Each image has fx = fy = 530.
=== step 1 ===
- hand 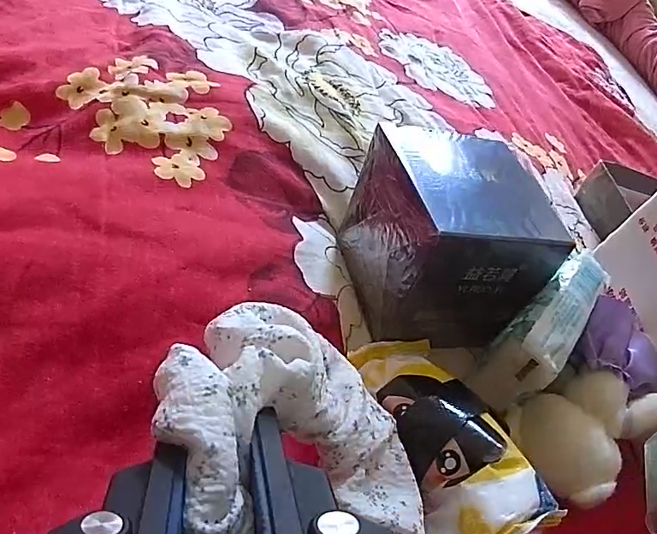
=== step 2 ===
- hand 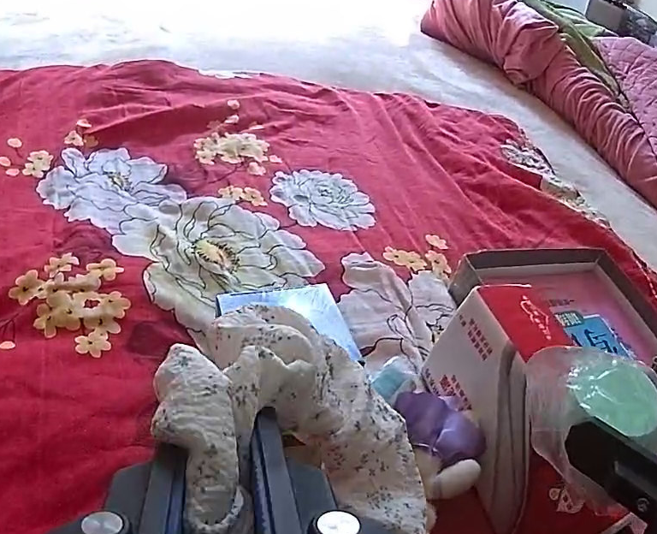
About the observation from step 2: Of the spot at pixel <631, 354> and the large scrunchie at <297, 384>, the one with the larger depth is the spot at pixel <631, 354>.
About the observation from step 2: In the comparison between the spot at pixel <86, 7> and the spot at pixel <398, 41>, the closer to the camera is the spot at pixel <86, 7>.
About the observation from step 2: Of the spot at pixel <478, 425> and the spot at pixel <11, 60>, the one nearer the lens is the spot at pixel <478, 425>.
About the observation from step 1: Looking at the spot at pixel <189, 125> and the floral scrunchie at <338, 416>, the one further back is the spot at pixel <189, 125>.
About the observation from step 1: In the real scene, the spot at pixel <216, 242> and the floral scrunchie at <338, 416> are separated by 115 mm, point to point.
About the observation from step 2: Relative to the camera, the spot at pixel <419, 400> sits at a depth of 304 mm.
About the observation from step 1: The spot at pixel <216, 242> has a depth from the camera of 216 mm.
